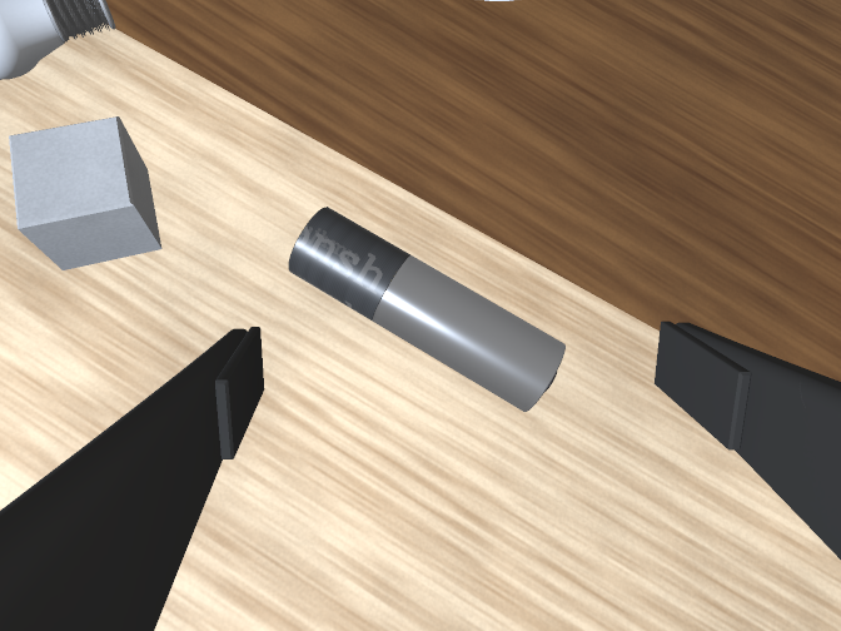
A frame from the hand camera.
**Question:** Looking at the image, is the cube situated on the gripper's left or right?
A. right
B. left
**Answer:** B.

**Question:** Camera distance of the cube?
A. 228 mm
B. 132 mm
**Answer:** B.

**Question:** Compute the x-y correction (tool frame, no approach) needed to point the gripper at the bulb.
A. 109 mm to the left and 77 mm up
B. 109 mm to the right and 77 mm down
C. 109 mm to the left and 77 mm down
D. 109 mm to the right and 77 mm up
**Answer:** A.

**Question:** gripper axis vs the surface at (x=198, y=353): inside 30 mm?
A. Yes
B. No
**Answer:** B.

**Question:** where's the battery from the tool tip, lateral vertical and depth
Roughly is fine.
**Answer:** 8 mm to the left, 12 mm up and 3 mm back

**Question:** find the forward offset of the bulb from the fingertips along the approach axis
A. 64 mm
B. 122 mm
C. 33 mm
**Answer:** C.

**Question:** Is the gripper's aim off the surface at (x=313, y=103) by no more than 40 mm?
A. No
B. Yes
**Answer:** A.

